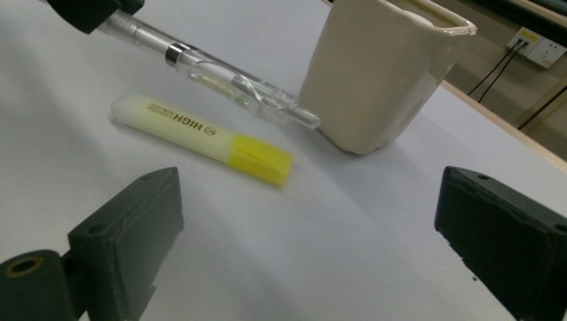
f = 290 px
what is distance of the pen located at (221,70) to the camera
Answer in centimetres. Approximately 11.6 centimetres.
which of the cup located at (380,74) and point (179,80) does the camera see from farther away Point (179,80).
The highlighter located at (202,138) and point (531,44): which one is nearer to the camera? The highlighter located at (202,138).
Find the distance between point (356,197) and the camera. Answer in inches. Approximately 8.1 inches.
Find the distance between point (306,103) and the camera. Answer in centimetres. Approximately 23.9 centimetres.
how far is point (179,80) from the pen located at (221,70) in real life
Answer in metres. Approximately 0.140 metres.
